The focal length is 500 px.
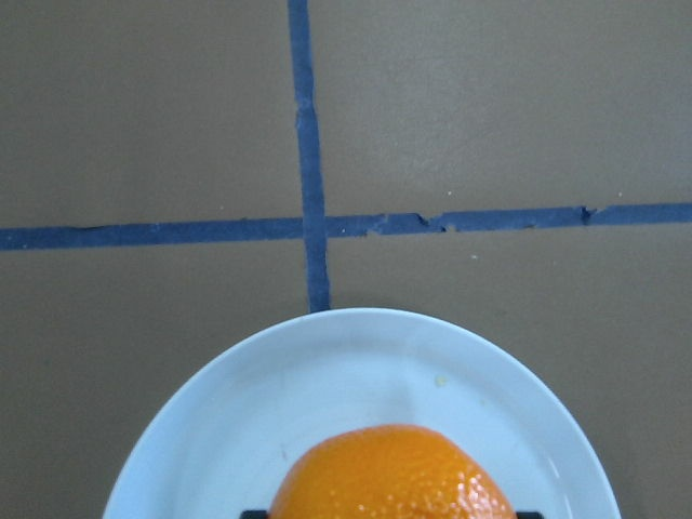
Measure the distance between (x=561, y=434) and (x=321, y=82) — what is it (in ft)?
0.64

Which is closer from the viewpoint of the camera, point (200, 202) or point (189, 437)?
point (189, 437)

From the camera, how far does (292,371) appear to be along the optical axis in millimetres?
213

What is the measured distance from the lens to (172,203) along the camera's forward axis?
0.746ft

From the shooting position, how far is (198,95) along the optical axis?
0.782ft

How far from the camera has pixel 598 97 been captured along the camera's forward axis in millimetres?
255

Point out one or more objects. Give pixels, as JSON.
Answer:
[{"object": "orange", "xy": [391, 476]}]

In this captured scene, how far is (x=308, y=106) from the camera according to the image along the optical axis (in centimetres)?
24.6

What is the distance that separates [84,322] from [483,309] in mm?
181

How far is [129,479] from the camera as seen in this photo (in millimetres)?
196

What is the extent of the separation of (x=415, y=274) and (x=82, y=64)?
0.19 metres

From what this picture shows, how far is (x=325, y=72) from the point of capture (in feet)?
0.81

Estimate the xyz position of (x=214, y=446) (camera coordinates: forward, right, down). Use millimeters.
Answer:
(208, -55, 78)

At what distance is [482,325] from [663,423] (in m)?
0.10

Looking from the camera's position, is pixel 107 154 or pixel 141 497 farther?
pixel 107 154

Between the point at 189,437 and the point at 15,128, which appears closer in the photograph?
the point at 189,437

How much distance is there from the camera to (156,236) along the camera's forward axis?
230 mm

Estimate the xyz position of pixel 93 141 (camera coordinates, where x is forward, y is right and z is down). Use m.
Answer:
(0.230, -0.117, -0.054)
